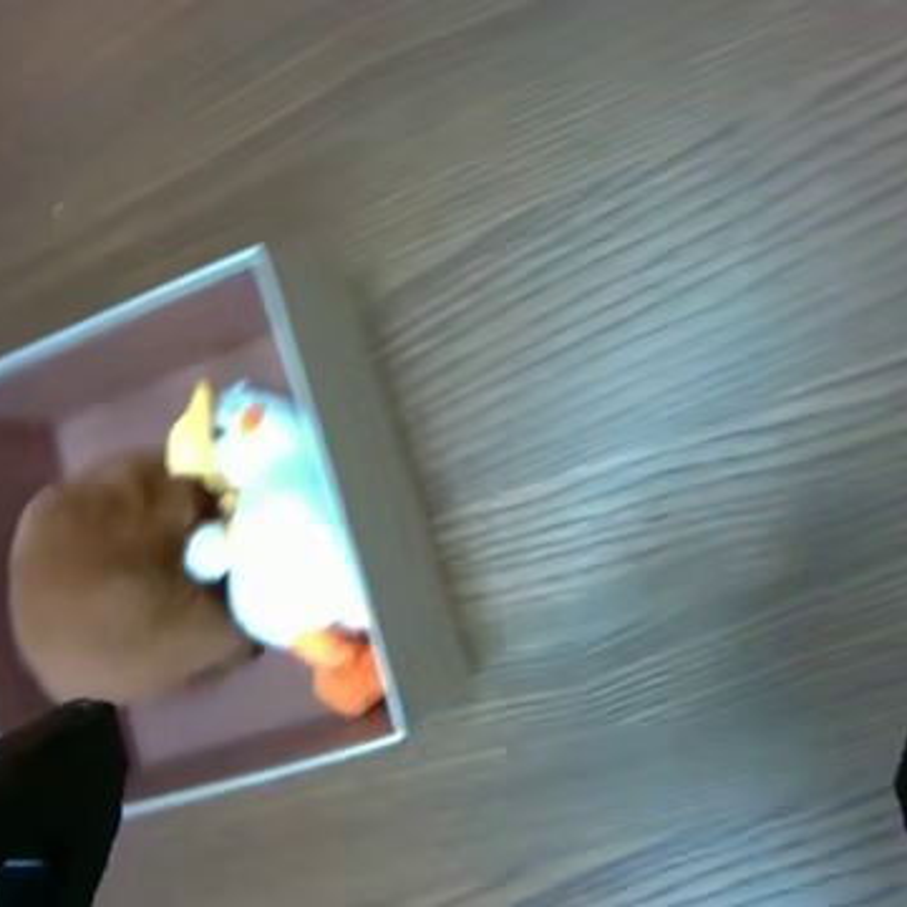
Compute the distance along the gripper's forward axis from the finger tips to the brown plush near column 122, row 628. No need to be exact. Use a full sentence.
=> Measured along the approach axis, the fingertips are short of the brown plush near column 122, row 628 by 21 cm.
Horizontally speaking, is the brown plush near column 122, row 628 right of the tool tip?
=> no
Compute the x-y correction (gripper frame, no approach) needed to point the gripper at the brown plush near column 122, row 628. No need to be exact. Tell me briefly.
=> Move 16 cm to the left and 14 cm down.
